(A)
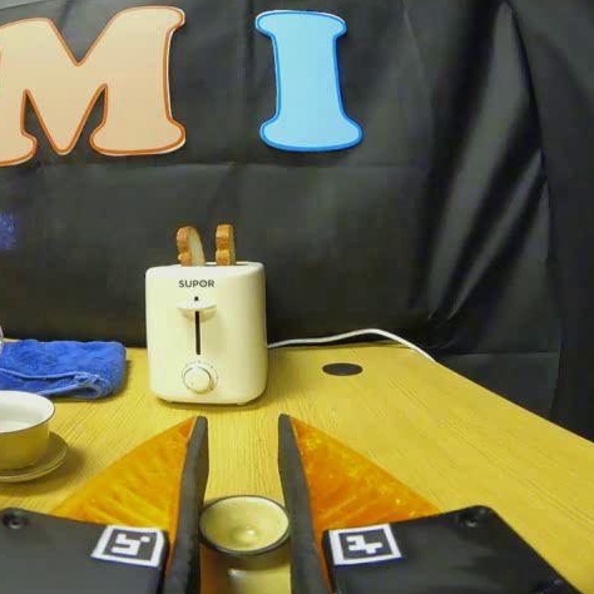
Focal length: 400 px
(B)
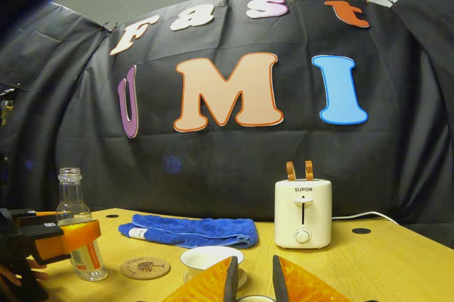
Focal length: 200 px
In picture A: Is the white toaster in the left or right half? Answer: left
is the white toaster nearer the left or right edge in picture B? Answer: right
